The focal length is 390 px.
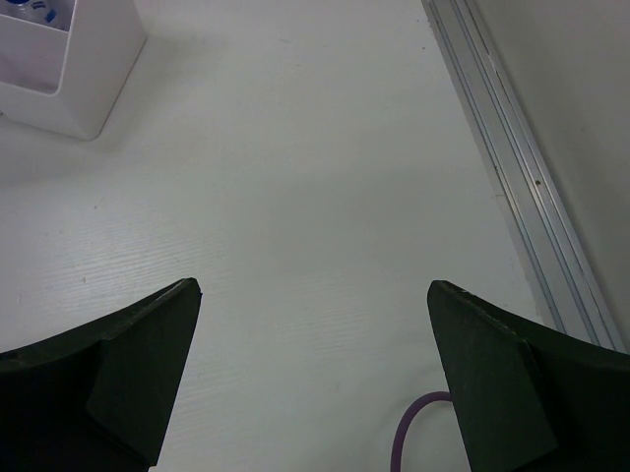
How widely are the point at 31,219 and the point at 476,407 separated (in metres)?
0.385

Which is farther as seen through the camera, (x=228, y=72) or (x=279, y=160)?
(x=228, y=72)

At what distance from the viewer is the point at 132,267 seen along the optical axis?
337 millimetres

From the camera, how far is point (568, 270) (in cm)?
39.2

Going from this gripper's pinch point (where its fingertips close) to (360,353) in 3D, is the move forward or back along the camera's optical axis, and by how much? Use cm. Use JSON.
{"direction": "forward", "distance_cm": 18.1}

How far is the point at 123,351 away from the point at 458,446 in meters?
0.312

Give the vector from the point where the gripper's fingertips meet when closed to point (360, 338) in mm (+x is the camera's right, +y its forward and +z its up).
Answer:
(42, 185, -69)

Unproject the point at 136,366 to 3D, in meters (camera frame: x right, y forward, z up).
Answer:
(-0.045, 0.100, -0.034)

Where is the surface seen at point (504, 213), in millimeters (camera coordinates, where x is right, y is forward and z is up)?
(201, 401, 21)

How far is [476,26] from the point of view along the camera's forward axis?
0.491 meters

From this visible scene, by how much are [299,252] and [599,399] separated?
30.0 centimetres

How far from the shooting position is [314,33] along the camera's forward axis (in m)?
0.432

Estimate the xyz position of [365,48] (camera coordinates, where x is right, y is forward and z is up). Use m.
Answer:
(0.061, 0.431, 0.208)

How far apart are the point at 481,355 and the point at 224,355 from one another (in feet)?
0.849

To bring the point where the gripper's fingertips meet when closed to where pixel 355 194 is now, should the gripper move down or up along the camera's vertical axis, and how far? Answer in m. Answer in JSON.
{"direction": "up", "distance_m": 0.060}

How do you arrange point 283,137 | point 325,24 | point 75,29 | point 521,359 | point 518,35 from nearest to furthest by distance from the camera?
point 521,359, point 75,29, point 283,137, point 325,24, point 518,35

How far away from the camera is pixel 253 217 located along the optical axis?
0.360 metres

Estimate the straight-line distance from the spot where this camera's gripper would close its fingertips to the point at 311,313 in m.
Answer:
0.194

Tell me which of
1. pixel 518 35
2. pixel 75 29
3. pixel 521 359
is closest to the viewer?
pixel 521 359

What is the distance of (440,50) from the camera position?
18.14 inches

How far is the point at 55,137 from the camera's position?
0.370 metres

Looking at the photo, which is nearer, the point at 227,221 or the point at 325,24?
the point at 227,221

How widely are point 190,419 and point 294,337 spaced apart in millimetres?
104

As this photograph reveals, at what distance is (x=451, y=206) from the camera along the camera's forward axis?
380mm

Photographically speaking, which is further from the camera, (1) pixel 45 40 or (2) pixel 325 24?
(2) pixel 325 24

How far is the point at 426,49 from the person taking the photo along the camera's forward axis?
43.8 cm

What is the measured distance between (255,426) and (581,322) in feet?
1.053
